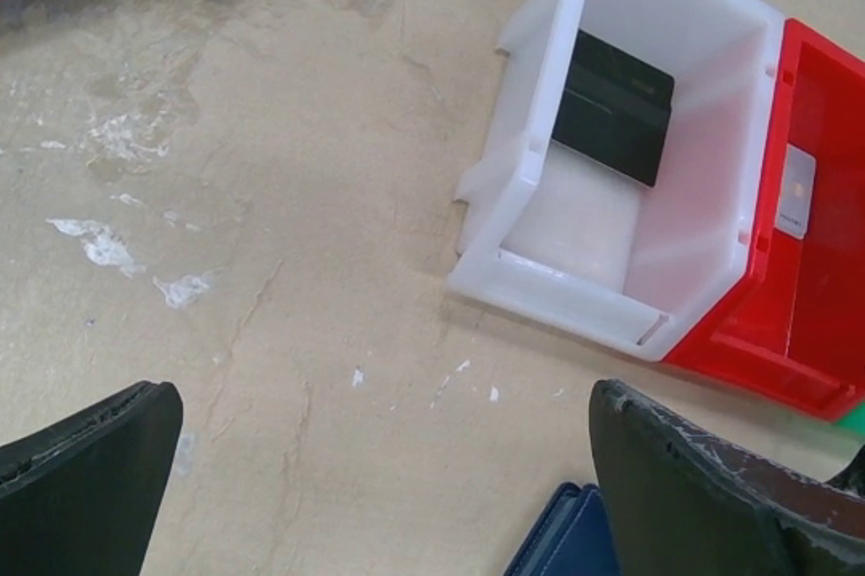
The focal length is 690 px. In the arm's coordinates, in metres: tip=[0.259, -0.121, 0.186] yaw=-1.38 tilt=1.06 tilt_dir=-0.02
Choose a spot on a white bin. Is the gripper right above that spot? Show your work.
White bin: pixel (602, 254)
Spot straight below the gripper: (263, 406)
Error right in the image ~ 0.178 m
Error up in the image ~ 0.083 m
Image right, in the arm's axes = (cos(yaw), sin(yaw)) = (cos(-1.38), sin(-1.38)) = (0.190, -0.982)
Image up, in the arm's axes = (-sin(yaw), cos(yaw)) = (0.982, 0.190)
Move = error right * image right + error up * image up = 0.178 * (0.190, -0.982) + 0.083 * (0.982, 0.190) = (0.115, -0.159) m
Goal = tip + move = (0.259, -0.121) + (0.115, -0.159) = (0.374, -0.280) m
Length of the move = sqrt(0.115**2 + (-0.159)**2) = 0.196 m
Lined up (within 0.02 m)? 0.196 >= 0.02, so no
